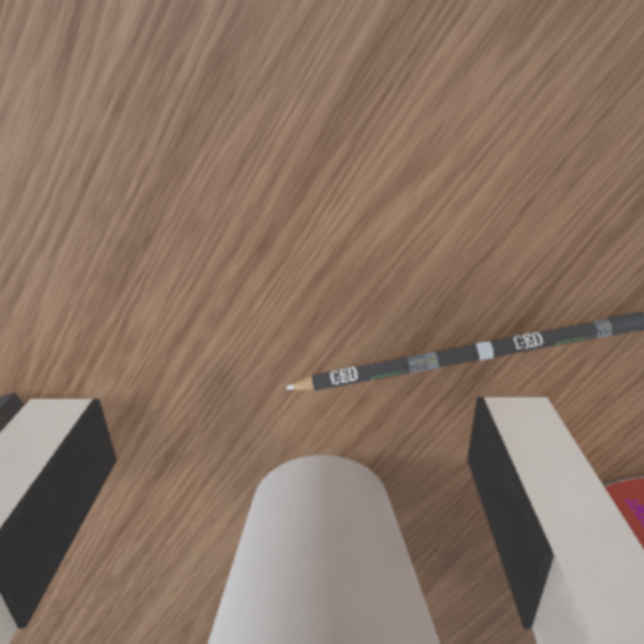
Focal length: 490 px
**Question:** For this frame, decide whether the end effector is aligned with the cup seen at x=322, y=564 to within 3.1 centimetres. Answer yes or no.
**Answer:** no

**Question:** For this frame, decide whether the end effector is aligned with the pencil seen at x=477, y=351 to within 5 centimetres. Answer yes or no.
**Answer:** no

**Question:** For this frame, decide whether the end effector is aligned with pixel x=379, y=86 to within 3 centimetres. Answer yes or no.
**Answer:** no

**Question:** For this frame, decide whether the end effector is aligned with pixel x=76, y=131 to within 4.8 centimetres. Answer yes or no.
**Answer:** no

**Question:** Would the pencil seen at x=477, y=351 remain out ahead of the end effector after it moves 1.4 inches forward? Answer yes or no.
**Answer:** yes

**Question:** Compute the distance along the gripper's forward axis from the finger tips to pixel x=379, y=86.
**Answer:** 3.0 inches

